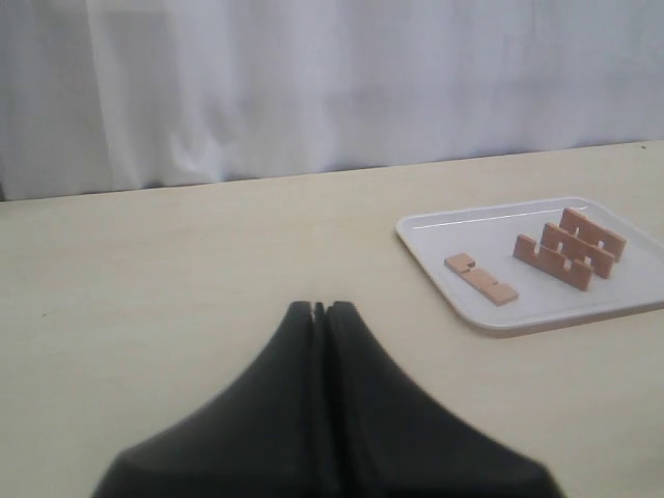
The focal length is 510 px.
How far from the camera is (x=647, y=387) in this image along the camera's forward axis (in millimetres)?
357

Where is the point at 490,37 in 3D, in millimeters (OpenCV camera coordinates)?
(204, -240, 657)

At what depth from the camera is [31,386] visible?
1.271 ft

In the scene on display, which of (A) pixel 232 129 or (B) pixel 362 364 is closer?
(B) pixel 362 364

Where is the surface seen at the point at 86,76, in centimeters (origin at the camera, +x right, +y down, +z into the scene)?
(-28.2, -17.3, 59.7)

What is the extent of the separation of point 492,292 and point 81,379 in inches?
13.46

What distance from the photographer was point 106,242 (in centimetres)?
56.5

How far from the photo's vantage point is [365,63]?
64.7 centimetres

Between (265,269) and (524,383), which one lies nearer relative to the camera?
(524,383)

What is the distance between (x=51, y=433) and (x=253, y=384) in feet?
1.121

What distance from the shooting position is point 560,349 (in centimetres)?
39.4

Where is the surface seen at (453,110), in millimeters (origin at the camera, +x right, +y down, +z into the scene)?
(170, -159, 704)

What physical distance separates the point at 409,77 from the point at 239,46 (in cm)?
21.9

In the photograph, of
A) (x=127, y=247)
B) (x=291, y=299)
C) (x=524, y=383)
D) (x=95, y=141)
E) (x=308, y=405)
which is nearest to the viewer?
(x=308, y=405)

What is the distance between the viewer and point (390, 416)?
71 mm

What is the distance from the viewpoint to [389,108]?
685mm

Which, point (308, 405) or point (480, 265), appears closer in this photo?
point (308, 405)

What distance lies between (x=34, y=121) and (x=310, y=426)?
666 millimetres

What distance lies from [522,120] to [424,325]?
1.420ft

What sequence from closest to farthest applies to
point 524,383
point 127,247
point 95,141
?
1. point 524,383
2. point 127,247
3. point 95,141

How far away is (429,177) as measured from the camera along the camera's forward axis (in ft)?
2.250

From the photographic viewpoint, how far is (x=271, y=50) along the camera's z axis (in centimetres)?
62.0

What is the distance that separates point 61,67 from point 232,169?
0.748 feet
